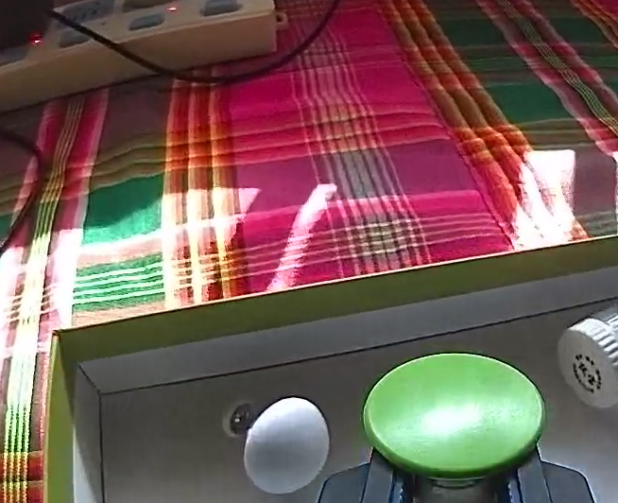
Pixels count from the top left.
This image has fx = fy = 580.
Looking at the spot at (93, 501) and the spot at (394, 245), the one further back is the spot at (394, 245).
The camera depth at the spot at (289, 161) is 244 mm.
The estimated depth of the spot at (544, 441) from the camera is 153 mm.
The camera sees the spot at (85, 411) at a depth of 157 mm.
From the lens, the spot at (107, 341) is about 155 mm away.
The range from the camera to the spot at (437, 134) is 253 mm.
Measured point to point, the spot at (107, 341) and the spot at (289, 161) are 119 mm apart.
